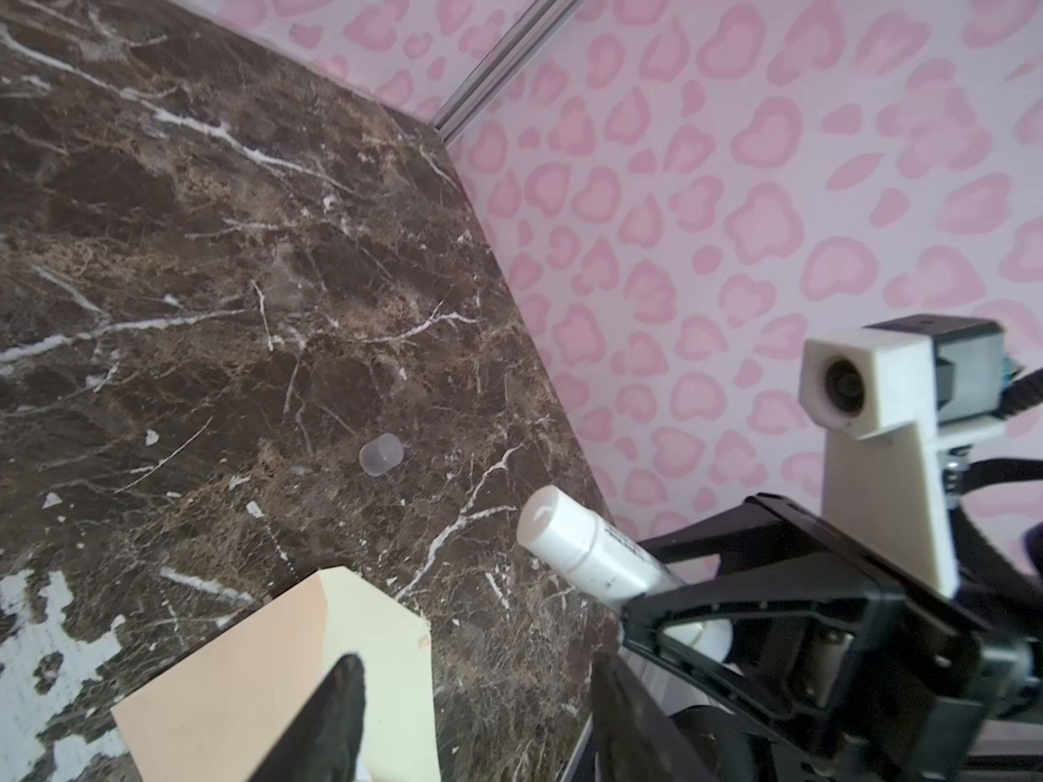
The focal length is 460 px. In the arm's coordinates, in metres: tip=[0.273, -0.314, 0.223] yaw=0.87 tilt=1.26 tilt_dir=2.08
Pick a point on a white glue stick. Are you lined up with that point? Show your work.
White glue stick: pixel (566, 533)
Going straight down, the gripper lands at: (127, 739)
Gap right in the picture ≈ 0.055 m
Gap up in the picture ≈ 0.048 m
Picture right, in the arm's axes = (cos(yaw), sin(yaw)) = (cos(0.87), sin(0.87)) = (0.645, 0.764)
Picture up, in the arm's axes = (-sin(yaw), cos(yaw)) = (-0.764, 0.645)
Move = gap right * picture right + gap up * picture up = 0.055 * (0.645, 0.764) + 0.048 * (-0.764, 0.645) = (-0.001, 0.073) m
Target = tip + move = (0.273, -0.314) + (-0.001, 0.073) = (0.272, -0.241) m
Length of the move = sqrt((-0.001)^2 + 0.073^2) = 0.073 m
Lined up (within 0.02 m)? 0.073 >= 0.02, so no
